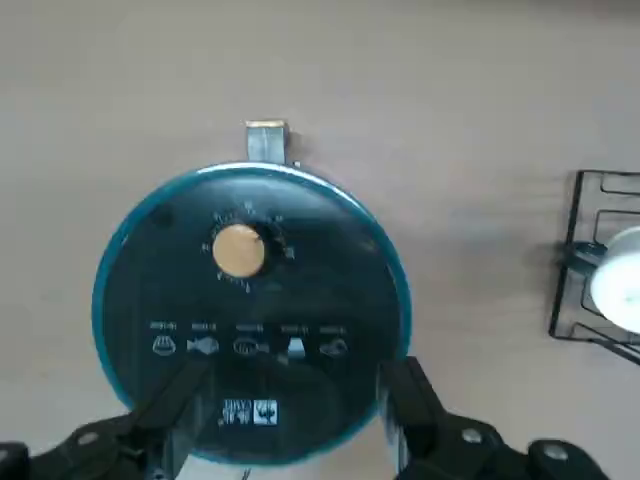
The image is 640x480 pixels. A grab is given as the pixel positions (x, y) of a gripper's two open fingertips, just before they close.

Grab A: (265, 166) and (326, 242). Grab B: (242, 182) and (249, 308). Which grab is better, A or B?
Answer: B

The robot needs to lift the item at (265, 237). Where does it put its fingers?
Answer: [[215, 212], [279, 283]]

